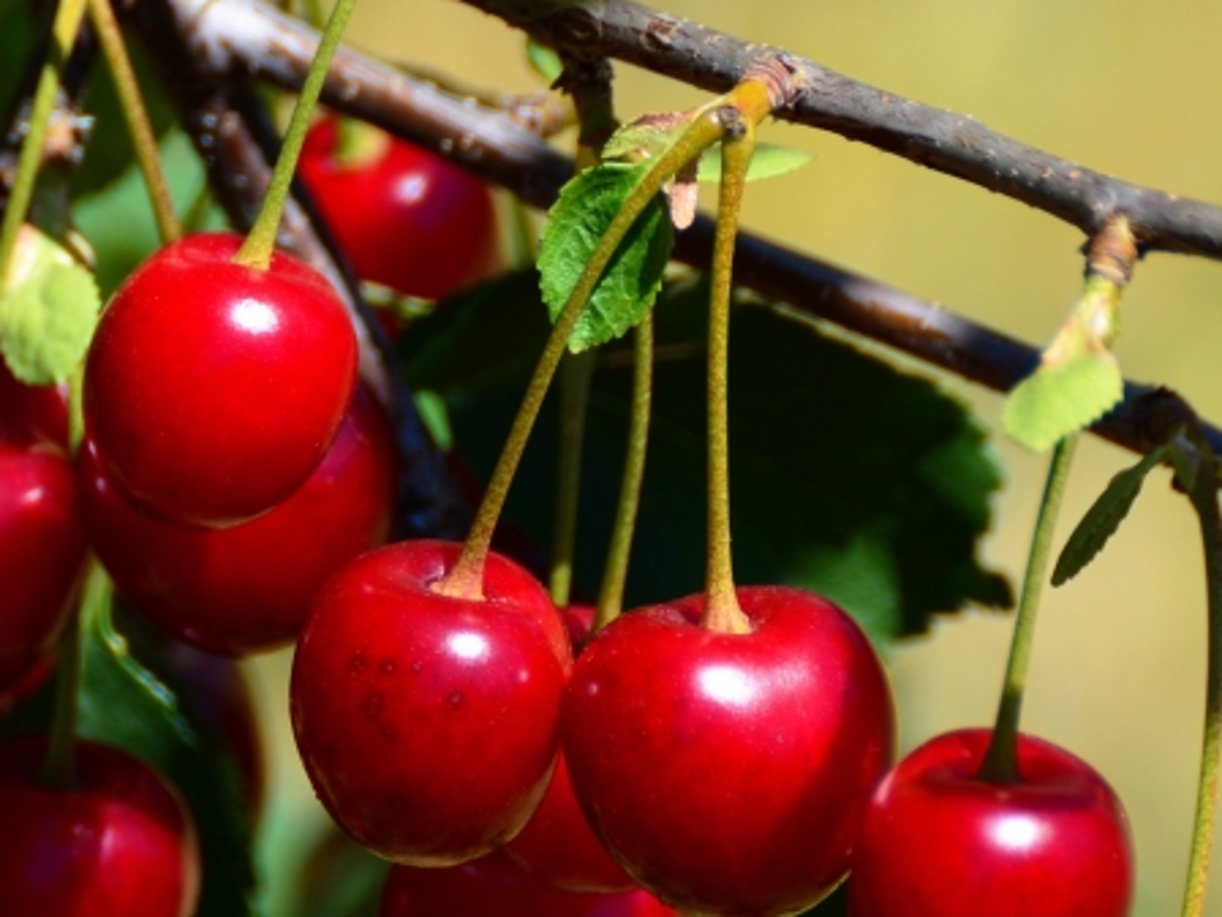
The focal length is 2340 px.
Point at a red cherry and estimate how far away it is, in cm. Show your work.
Pixel: (730, 752)
Opposite edges: (695, 915), (766, 589)
Apparent span = √((766 - 695)² + (915 - 589)²) = 334 px
True span ≈ 2.0 cm
Depth = focal length × true span / apparent span = 2340 × 2.0 / 334 = 14.0 cm
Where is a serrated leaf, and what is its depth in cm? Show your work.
Pixel: (583, 240)
Opposite edges: (600, 344), (608, 164)
Apparent span = √((608 - 600)² + (344 - 164)²) = 180 px
True span ≈ 1.1 cm
Depth = focal length × true span / apparent span = 2340 × 1.1 / 180 = 14.3 cm
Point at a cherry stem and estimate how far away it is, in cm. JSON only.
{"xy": [1207, 787], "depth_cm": 15.5}
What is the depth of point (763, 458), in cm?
21.0
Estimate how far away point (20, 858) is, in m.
0.18
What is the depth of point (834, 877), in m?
0.15
